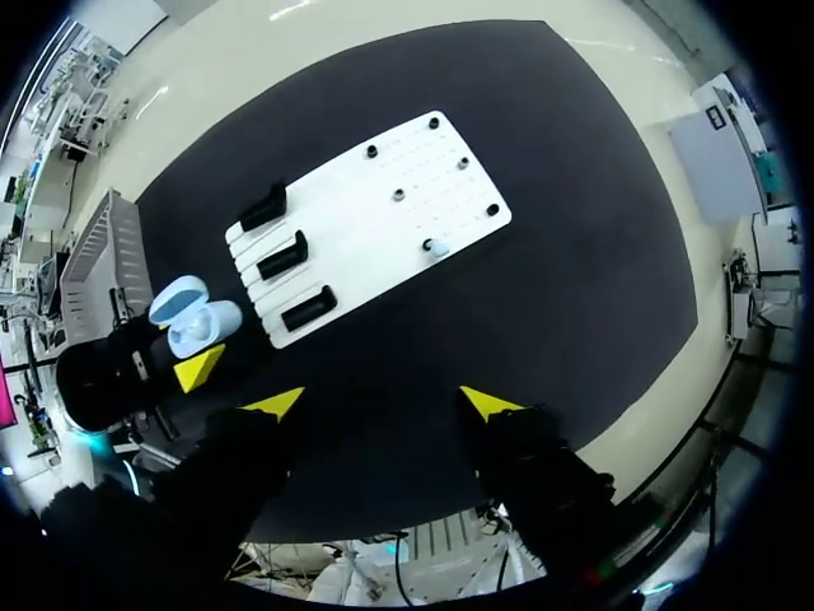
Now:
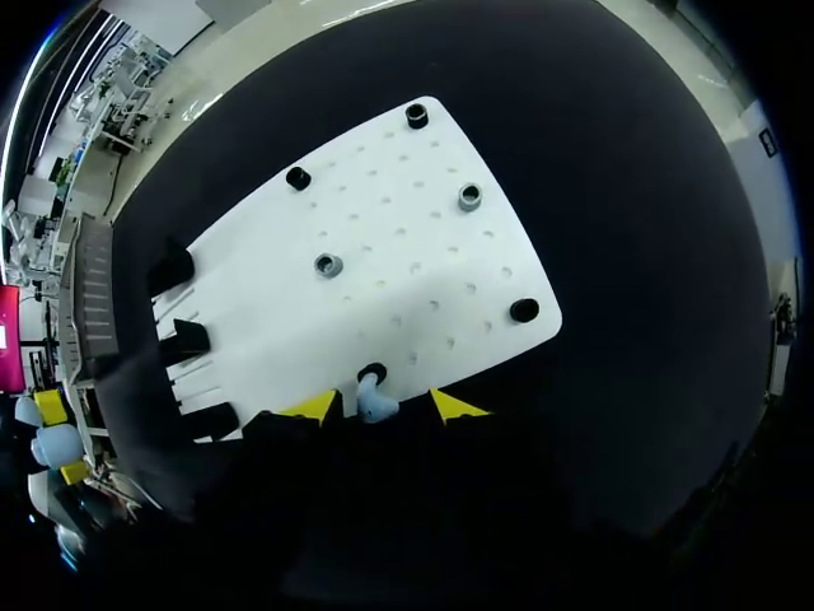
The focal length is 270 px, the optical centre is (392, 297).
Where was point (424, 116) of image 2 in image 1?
[438, 123]
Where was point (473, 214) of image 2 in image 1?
[465, 170]
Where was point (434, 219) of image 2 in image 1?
[447, 173]
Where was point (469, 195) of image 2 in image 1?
[464, 161]
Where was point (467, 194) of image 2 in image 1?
[462, 161]
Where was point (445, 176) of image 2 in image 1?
[450, 153]
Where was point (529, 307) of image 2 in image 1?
[495, 208]
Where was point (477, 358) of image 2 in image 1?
[476, 233]
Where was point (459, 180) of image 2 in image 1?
[458, 155]
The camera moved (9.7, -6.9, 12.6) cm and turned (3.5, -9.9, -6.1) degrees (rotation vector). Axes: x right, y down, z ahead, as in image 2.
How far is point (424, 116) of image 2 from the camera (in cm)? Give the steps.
Same point in image 1: (438, 123)
Lens distortion: too large to triangulate
Depth by eye ~ 12.8 cm
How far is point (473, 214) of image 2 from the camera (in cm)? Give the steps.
Same point in image 1: (465, 170)
Lens distortion: too large to triangulate
Depth by eye ~ 12.9 cm
